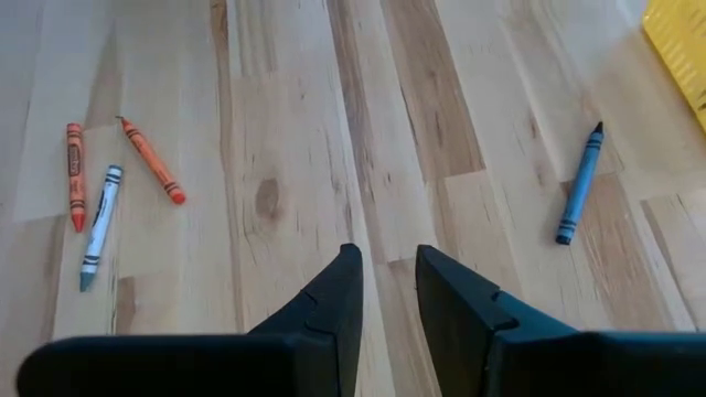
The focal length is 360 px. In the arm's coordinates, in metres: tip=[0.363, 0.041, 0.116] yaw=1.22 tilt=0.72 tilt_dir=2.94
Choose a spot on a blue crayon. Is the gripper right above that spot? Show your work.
Blue crayon: at (585, 176)
Going straight down, the gripper lands at: (402, 296)
Offset right in the image ≈ 0.121 m
Offset up in the image ≈ 0.074 m
Image right, in the arm's axes = (cos(yaw), sin(yaw)) = (cos(1.22), sin(1.22)) = (0.344, 0.939)
Image up, in the arm's axes = (-sin(yaw), cos(yaw)) = (-0.939, 0.344)
Move = offset right · image right + offset up · image up = 0.121 · (0.344, 0.939) + 0.074 · (-0.939, 0.344) = (-0.028, 0.139) m
New position = tip + move = (0.363, 0.041) + (-0.028, 0.139) = (0.335, 0.180) m
Distance to move = √((-0.028)² + 0.139²) = 0.142 m
Lined up (within 0.02 m)? 0.142 ≥ 0.02, so no
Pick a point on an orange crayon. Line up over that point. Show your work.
Orange crayon: at (156, 164)
Going straight down, the gripper lands at: (402, 296)
Offset right in the image ≈ -0.179 m
Offset up in the image ≈ 0.093 m
Image right, in the arm's axes = (cos(yaw), sin(yaw)) = (cos(1.22), sin(1.22)) = (0.344, 0.939)
Image up, in the arm's axes = (-sin(yaw), cos(yaw)) = (-0.939, 0.344)
Move = offset right · image right + offset up · image up = -0.179 · (0.344, 0.939) + 0.093 · (-0.939, 0.344) = (-0.149, -0.136) m
New position = tip + move = (0.363, 0.041) + (-0.149, -0.136) = (0.214, -0.095) m
Distance to move = √((-0.149)² + (-0.136)²) = 0.202 m
Lined up to begin with (within 0.02 m)? 0.202 ≥ 0.02, so no
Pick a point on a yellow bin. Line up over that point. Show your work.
Yellow bin: at (680, 39)
Going straight down, the gripper lands at: (402, 296)
Offset right in the image ≈ 0.188 m
Offset up in the image ≈ 0.160 m
Image right, in the arm's axes = (cos(yaw), sin(yaw)) = (cos(1.22), sin(1.22)) = (0.344, 0.939)
Image up, in the arm's axes = (-sin(yaw), cos(yaw)) = (-0.939, 0.344)
Move = offset right · image right + offset up · image up = 0.188 · (0.344, 0.939) + 0.160 · (-0.939, 0.344) = (-0.086, 0.232) m
New position = tip + move = (0.363, 0.041) + (-0.086, 0.232) = (0.277, 0.273) m
Distance to move = √((-0.086)² + 0.232²) = 0.247 m
Lined up to begin with (within 0.02 m)? 0.247 ≥ 0.02, so no
